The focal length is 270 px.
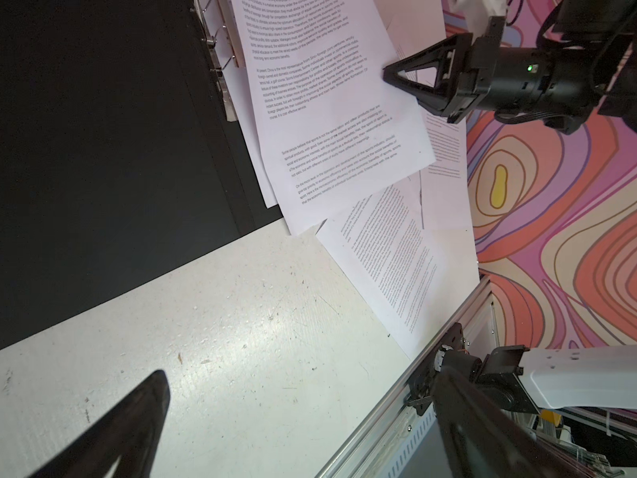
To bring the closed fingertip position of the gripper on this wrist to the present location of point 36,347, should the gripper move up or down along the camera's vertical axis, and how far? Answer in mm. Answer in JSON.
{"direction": "down", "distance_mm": 20}

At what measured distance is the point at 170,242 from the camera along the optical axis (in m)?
0.221

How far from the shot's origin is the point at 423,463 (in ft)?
1.623

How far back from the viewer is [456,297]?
60.0 cm

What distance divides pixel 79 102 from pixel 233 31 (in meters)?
0.158

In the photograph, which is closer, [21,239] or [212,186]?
[21,239]

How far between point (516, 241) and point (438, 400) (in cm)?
71.1

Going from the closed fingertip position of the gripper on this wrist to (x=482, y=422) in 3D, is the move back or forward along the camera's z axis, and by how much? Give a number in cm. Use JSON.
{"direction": "back", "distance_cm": 2.0}

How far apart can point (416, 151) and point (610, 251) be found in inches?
17.35

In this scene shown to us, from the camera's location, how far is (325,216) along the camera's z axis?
34.8 centimetres

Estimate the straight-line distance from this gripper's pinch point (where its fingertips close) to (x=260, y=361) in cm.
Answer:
21.0

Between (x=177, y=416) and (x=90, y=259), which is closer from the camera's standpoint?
(x=90, y=259)

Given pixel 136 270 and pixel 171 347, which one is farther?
pixel 171 347

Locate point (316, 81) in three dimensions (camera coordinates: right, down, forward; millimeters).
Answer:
(-4, -186, 335)

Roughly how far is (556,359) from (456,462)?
422 millimetres

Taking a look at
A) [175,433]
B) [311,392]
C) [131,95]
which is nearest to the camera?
[131,95]

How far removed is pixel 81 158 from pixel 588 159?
773 mm

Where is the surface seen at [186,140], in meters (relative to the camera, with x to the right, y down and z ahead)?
(-0.120, -0.083, 0.231)

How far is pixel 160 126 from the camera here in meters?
0.217

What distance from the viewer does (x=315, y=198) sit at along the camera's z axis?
0.336m

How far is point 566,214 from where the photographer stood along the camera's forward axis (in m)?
0.588

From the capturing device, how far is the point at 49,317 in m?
0.171

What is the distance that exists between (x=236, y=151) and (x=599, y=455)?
42.50 inches

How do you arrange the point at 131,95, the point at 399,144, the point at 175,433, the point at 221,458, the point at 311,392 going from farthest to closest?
the point at 399,144, the point at 311,392, the point at 221,458, the point at 175,433, the point at 131,95

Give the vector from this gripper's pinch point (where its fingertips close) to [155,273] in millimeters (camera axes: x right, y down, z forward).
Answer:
(-129, -23, 119)

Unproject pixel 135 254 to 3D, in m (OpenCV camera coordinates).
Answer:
(-0.148, 0.012, 0.204)

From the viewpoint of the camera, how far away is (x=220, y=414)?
0.835 ft
